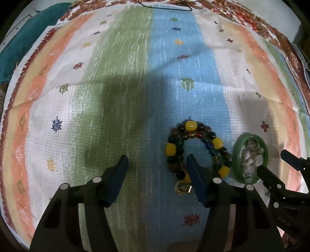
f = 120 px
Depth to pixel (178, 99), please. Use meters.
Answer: 0.145 m
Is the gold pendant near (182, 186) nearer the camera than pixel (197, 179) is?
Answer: no
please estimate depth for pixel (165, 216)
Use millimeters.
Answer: 106 mm
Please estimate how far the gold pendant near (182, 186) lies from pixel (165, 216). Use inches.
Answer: 1.6 in
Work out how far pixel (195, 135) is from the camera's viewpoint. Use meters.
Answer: 0.133 m
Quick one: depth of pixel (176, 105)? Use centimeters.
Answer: 14.3 cm
